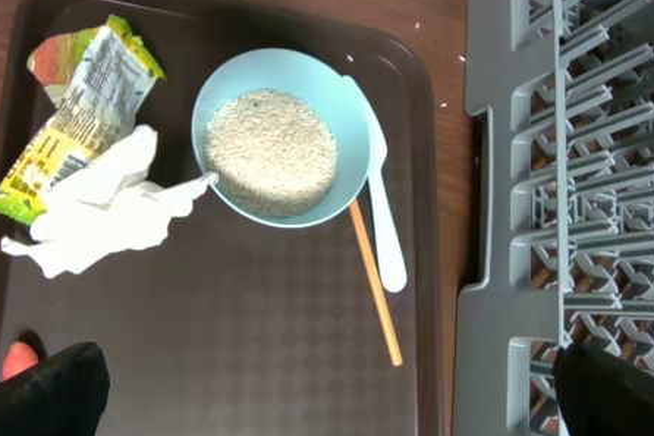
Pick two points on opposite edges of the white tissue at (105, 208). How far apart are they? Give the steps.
Physical size ≈ 5.7 cm
Opposite edges: (73, 175), (144, 249)
Size in the image = √((144 − 73)² + (249 − 175)²) = 103 px
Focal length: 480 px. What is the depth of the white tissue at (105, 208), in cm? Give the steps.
Depth = focal length × physical size ÷ size in the image = 480 × 5.7 ÷ 103 = 26.6 cm
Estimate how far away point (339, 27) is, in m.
0.390
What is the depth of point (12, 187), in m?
0.253
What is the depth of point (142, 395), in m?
0.289
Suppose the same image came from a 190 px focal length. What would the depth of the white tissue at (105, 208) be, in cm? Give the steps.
Depth = focal length × physical size ÷ size in the image = 190 × 5.7 ÷ 103 = 10.5 cm
